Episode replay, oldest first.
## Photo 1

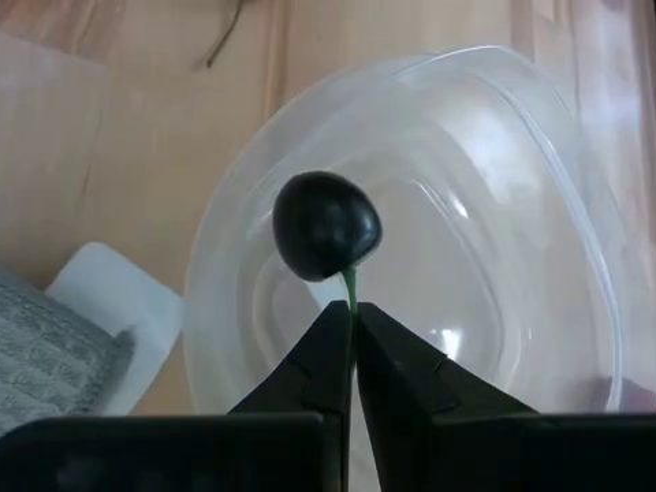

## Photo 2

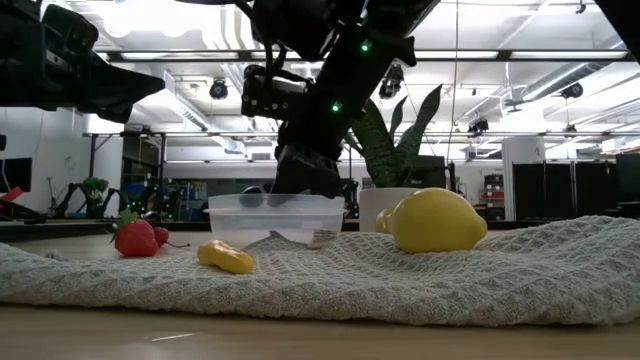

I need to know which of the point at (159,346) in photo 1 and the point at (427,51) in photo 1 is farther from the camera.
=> the point at (427,51) in photo 1
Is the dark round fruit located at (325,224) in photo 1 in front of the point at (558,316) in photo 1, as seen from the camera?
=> yes
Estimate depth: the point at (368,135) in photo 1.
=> ~181 millimetres
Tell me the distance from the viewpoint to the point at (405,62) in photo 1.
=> ~203 millimetres
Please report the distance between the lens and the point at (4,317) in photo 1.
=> ~104 millimetres
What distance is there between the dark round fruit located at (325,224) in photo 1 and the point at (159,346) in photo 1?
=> ~59 millimetres
